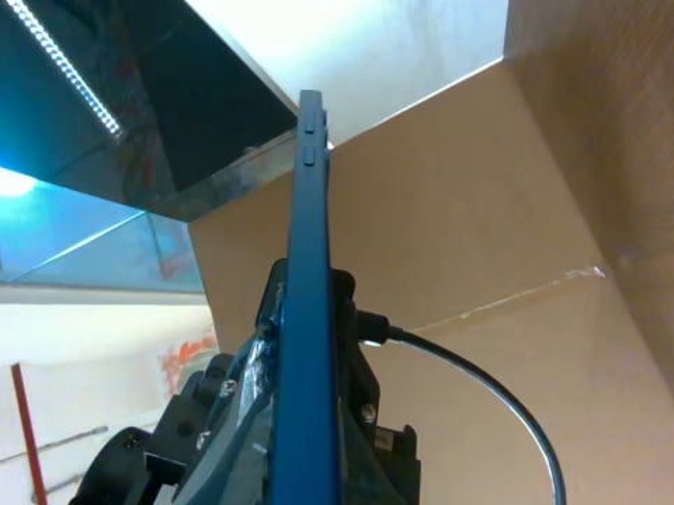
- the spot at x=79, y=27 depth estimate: 56.3 centimeters
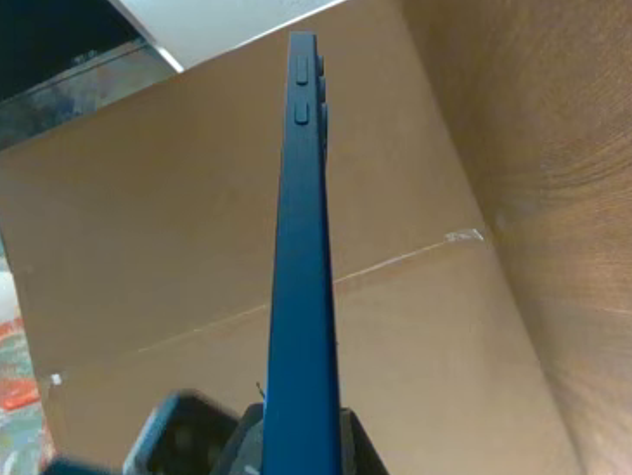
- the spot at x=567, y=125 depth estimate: 43.7 centimeters
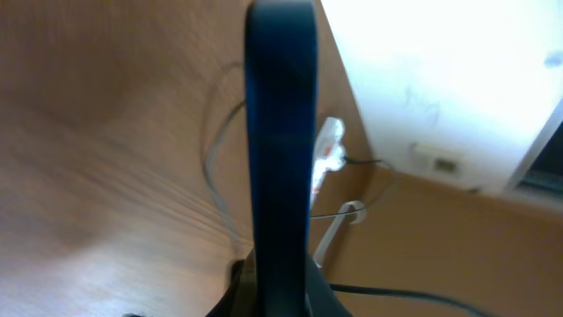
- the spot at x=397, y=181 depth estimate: 96.7 centimeters
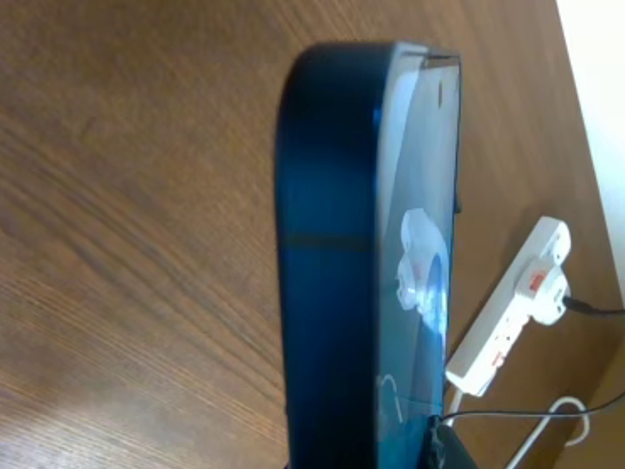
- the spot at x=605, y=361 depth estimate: 85.5 centimeters
